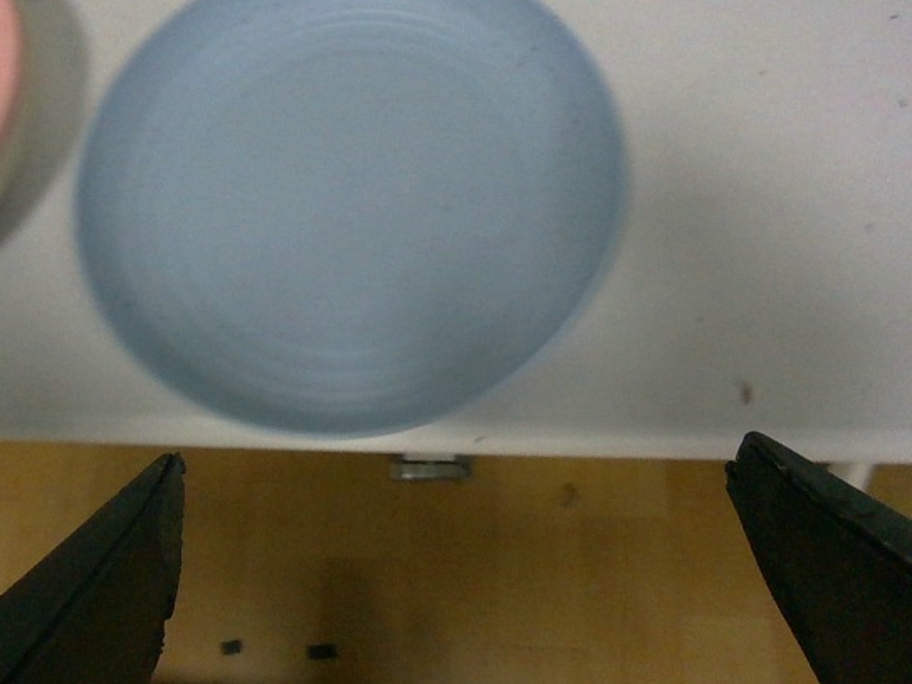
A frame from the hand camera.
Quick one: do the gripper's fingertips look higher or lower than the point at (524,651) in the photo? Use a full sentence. In the photo, the gripper's fingertips appear higher than the point at (524,651).
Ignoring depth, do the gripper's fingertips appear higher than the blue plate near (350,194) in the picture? No.
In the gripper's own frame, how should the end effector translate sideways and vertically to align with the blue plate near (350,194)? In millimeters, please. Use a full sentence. In the tool frame, pointing the fingers straight at the blue plate near (350,194) calls for a shift of 19 mm to the left and 31 mm down.
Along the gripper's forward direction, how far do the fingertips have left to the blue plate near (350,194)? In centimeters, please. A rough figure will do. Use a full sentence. The forward distance from the fingertips along the tool axis to the blue plate near (350,194) is 20 cm.
